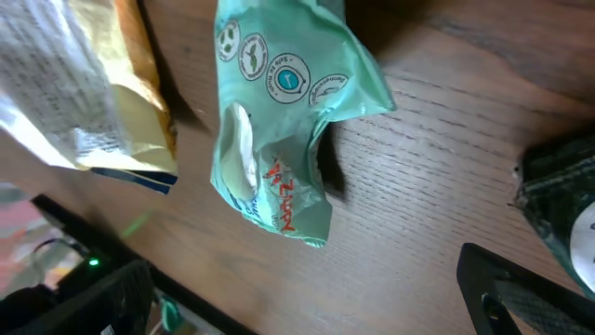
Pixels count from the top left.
What move in the gripper's own frame would carry the fingertips to the green packet at x=300, y=78? Roughly is fine. Don't use digits.
=> zero centimetres to the right, six centimetres up, two centimetres forward
